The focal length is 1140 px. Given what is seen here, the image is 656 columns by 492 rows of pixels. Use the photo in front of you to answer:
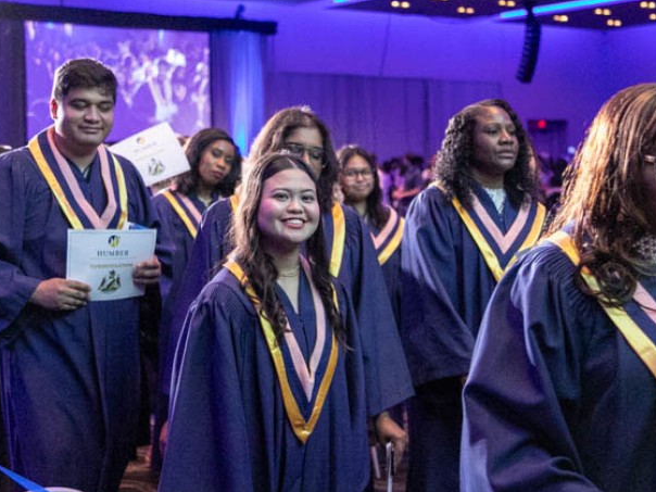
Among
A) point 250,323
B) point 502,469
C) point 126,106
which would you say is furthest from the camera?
point 126,106

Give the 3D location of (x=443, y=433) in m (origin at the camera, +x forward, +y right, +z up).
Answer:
(4.39, 0.44, -0.72)

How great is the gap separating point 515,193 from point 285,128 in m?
1.02

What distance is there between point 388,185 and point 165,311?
974 centimetres

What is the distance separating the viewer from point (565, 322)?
210 cm

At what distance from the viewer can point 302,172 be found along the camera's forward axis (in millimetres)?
3498

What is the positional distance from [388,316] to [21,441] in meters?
1.42

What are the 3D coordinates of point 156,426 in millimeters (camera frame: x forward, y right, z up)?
(6418, -968, -1020)

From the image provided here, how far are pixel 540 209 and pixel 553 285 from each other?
263 cm

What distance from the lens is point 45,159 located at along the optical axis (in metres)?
4.23

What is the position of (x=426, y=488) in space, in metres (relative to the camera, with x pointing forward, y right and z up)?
(4.38, 0.38, -0.93)

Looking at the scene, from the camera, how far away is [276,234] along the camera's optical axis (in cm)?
338

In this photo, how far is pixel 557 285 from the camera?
6.94ft

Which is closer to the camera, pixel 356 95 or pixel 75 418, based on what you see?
pixel 75 418

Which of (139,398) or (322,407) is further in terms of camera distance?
(139,398)

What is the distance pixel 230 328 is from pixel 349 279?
0.86 meters

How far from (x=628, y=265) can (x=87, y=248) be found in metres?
2.43

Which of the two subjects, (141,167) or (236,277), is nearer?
(236,277)

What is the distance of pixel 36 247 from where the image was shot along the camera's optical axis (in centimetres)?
419

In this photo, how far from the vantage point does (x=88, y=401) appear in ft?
13.9

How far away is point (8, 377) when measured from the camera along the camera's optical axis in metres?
4.19

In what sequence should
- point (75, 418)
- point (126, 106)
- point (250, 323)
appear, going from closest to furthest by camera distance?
point (250, 323) < point (75, 418) < point (126, 106)

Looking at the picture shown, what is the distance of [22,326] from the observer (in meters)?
4.14
